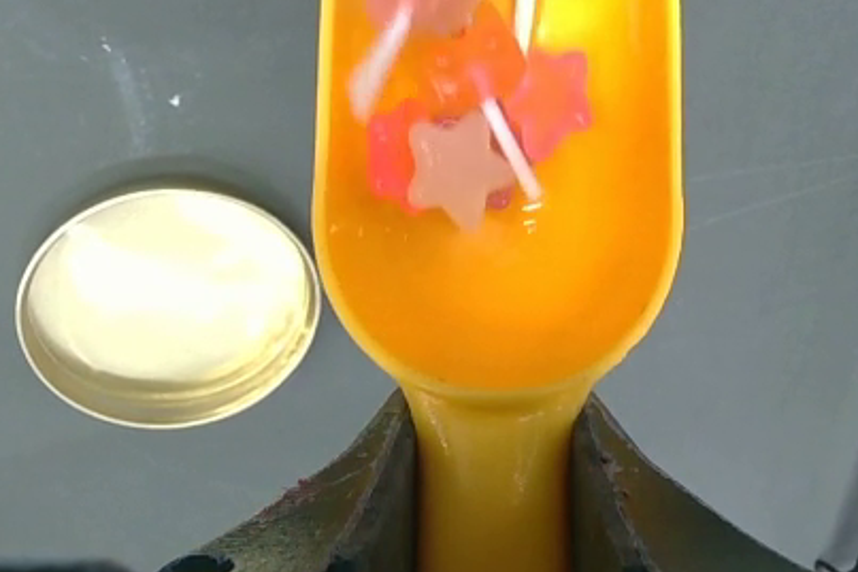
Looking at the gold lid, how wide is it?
87 mm
